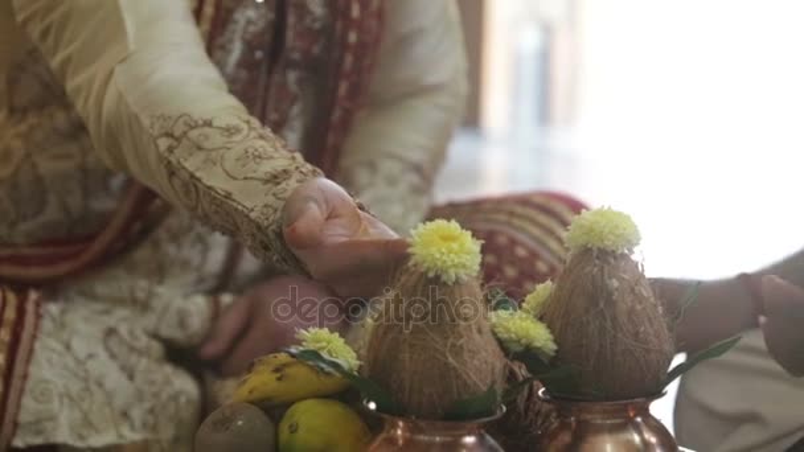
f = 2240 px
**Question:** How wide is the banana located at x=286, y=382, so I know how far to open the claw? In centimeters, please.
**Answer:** 4.2cm

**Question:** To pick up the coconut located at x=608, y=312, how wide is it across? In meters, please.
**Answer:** 0.091m

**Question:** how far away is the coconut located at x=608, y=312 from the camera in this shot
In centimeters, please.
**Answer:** 176.9cm

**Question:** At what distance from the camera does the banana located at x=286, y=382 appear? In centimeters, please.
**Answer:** 186.0cm

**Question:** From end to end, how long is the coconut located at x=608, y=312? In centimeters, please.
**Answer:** 15.1cm

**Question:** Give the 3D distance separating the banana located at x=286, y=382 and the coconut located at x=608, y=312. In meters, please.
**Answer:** 0.283m

